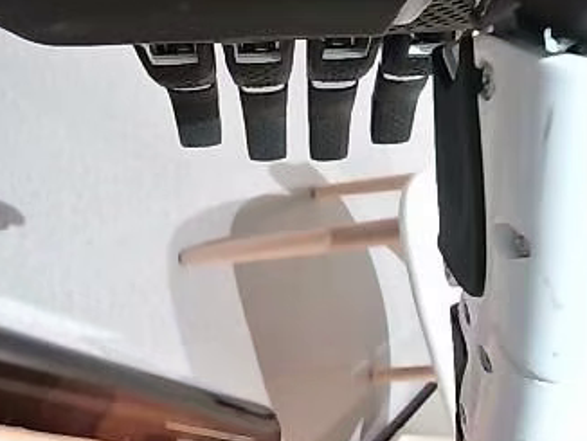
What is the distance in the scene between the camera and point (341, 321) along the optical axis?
3.514 ft

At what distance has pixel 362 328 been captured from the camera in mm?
1125

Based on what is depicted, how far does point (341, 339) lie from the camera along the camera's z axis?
1061 mm

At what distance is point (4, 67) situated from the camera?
66.4 cm

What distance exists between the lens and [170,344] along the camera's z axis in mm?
779

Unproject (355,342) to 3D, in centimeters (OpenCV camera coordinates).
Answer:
(11.5, 22.7, 109.5)

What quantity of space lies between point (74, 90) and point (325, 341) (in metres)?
0.582

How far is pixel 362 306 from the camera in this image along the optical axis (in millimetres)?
1137

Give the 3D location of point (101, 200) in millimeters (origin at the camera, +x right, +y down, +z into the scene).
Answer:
(-242, -25, 735)

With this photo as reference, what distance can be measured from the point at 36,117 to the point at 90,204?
0.120 meters

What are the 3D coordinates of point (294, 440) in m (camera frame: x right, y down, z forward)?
(0.001, 0.342, 0.926)

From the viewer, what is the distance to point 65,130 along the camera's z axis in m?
0.712

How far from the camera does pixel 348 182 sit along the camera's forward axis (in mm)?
1115

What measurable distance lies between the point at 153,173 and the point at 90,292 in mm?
188

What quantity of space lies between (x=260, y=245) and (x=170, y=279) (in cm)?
15.9

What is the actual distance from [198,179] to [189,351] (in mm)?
249

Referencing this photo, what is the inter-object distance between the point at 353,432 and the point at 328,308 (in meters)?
0.219

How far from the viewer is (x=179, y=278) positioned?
0.807m
